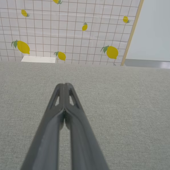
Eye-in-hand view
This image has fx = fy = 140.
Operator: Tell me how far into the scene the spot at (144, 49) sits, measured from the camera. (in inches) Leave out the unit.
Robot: 47.2
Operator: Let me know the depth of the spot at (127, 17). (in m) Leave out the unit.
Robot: 0.858
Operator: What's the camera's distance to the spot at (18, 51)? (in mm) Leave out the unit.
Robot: 878
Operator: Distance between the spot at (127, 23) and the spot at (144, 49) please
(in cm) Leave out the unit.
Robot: 39.2
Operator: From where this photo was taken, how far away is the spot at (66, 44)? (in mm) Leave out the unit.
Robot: 900
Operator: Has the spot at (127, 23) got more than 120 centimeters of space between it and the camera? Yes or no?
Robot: No
